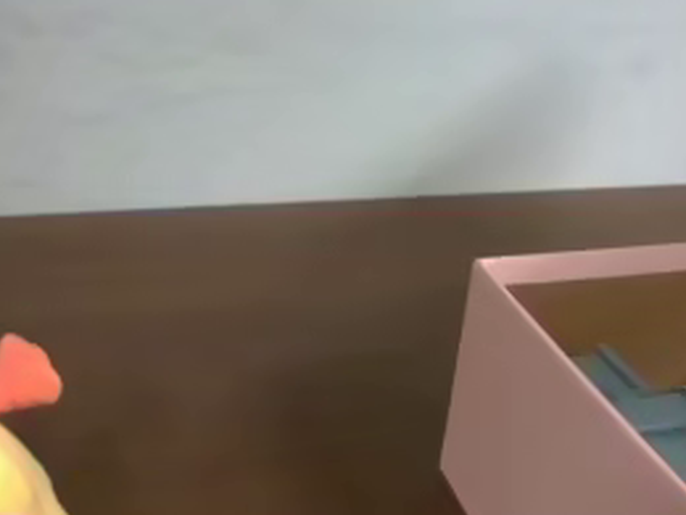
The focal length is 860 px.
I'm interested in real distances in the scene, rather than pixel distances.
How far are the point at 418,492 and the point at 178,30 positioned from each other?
35.5 cm

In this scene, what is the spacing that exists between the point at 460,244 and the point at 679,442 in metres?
0.305

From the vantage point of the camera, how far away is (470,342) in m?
0.345

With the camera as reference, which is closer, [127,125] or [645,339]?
[645,339]

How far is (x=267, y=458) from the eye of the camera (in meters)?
0.379

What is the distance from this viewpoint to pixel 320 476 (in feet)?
1.217

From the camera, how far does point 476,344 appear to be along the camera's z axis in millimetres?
342

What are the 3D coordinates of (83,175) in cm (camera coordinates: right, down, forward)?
(-18.5, -5.8, 59.5)

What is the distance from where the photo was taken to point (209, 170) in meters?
0.618

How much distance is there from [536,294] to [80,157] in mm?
364

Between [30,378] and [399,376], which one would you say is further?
[399,376]

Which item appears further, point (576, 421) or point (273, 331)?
point (273, 331)

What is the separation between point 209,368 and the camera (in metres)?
0.441

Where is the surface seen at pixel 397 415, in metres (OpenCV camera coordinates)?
(0.025, 0.077, 0.415)

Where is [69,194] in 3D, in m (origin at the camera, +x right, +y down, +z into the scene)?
(-0.195, -0.045, 0.598)

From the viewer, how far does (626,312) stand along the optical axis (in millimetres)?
366

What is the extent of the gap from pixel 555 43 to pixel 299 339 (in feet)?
1.037

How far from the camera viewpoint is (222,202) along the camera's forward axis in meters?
0.630

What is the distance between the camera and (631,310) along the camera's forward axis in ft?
1.201

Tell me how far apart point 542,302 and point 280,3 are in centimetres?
32.2

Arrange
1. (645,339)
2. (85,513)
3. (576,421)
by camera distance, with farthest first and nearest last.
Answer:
1. (645,339)
2. (85,513)
3. (576,421)

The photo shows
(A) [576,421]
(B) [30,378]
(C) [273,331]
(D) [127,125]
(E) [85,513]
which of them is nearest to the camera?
(A) [576,421]

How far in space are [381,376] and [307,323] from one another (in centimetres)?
6.2
